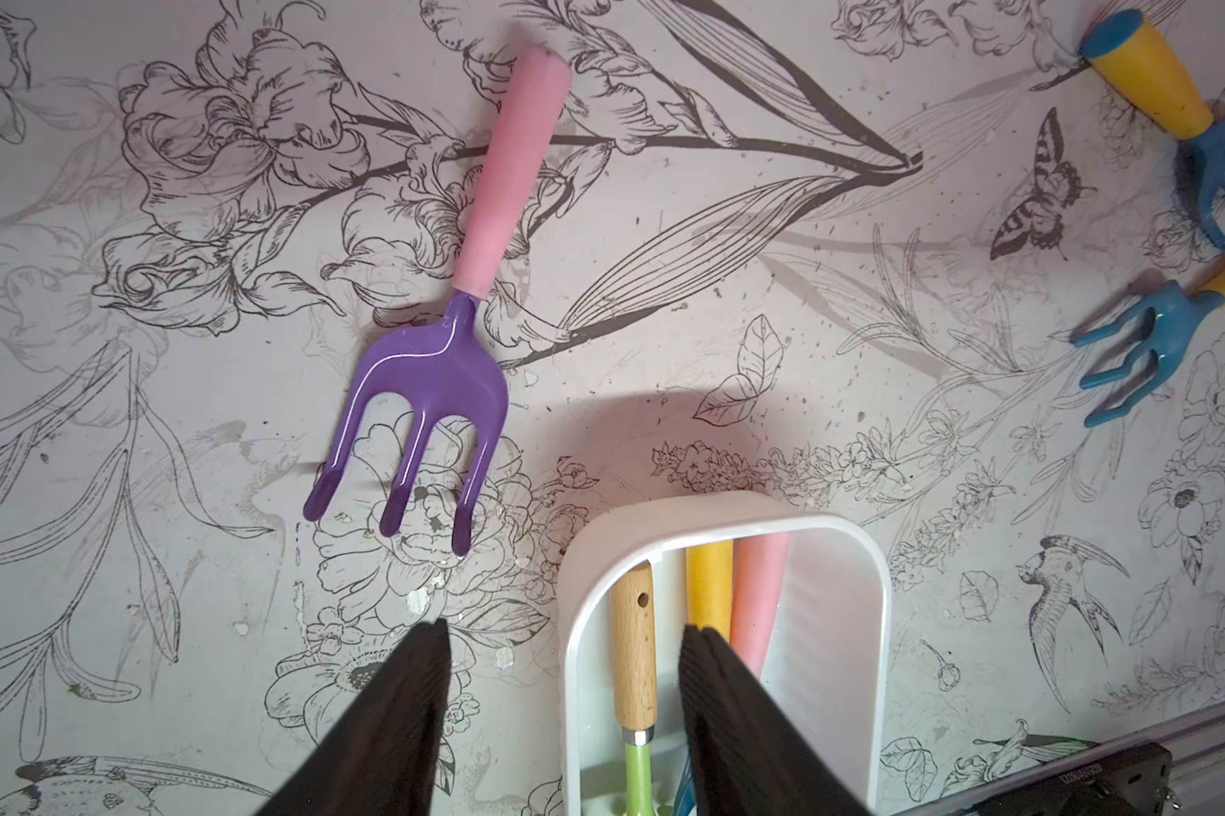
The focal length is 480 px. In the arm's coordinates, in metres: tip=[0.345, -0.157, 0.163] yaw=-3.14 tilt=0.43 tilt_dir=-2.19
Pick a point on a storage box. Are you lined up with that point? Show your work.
Storage box: at (646, 529)
Where the gripper would land: (492, 455)
Gap right in the image ≈ 0.065 m
Gap up in the image ≈ -0.027 m
Image right, in the arm's axes = (cos(yaw), sin(yaw)) = (cos(-3.14), sin(-3.14)) = (-1.000, -0.002)
Image up, in the arm's axes = (-sin(yaw), cos(yaw)) = (0.002, -1.000)
Move = gap right · image right + gap up · image up = 0.065 · (-1.000, -0.002) + (-0.027) · (0.002, -1.000) = (-0.065, 0.027) m
Target = tip + move = (0.345, -0.157) + (-0.065, 0.027) = (0.280, -0.130) m
Length of the move = √((-0.065)² + 0.027²) = 0.070 m
Lined up (within 0.02 m)? 0.070 ≥ 0.02, so no
